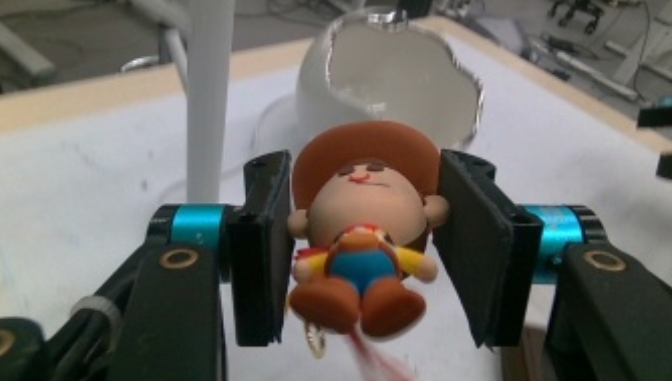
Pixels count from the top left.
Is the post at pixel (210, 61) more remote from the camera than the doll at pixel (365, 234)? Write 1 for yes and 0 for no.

1

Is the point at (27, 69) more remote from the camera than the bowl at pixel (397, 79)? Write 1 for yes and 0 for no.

1

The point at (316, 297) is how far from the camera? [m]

0.079 m

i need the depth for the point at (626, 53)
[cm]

294.3 cm

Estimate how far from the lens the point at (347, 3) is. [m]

2.415 m

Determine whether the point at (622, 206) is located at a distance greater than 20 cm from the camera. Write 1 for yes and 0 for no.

1

